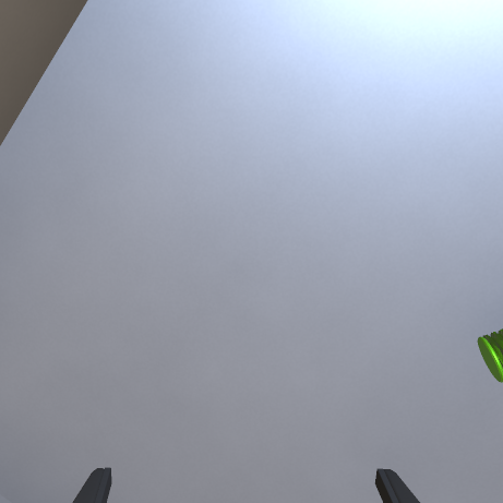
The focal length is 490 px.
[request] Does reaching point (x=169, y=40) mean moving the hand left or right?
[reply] left
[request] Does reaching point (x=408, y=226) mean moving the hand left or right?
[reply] right
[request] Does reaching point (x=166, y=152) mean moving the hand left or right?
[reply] left
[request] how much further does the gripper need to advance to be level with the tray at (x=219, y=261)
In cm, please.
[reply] 1.5 cm
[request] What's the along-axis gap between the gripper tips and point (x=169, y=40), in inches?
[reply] 0.8 in
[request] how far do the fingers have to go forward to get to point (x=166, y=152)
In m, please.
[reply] 0.018 m
